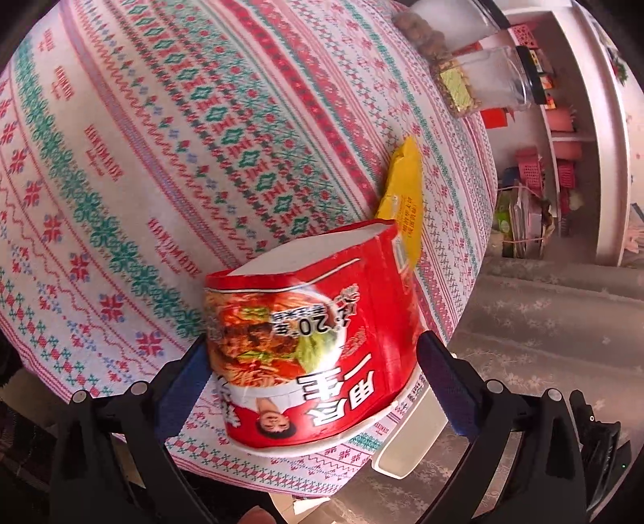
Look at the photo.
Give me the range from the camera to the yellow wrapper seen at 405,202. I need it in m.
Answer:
About 0.205 m from the camera.
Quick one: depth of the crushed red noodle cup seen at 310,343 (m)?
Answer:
The crushed red noodle cup seen at 310,343 sits about 0.086 m away.
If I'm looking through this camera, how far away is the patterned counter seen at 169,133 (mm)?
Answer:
Maybe 104 mm.
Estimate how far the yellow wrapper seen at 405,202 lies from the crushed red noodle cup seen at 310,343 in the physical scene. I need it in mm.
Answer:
Looks like 166 mm.
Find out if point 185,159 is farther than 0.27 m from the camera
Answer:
No.
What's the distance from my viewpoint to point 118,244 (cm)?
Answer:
Around 9.6 cm.
